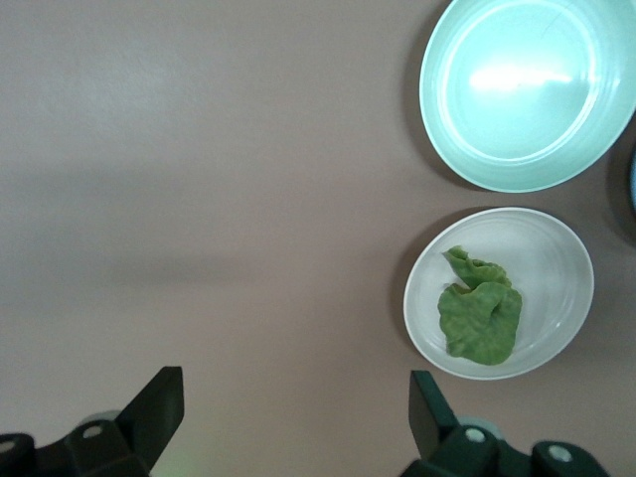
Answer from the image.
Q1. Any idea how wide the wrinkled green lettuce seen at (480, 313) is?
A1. Probably around 83 mm.

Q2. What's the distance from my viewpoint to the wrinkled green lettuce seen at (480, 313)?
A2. The camera is 399 mm from the wrinkled green lettuce seen at (480, 313).

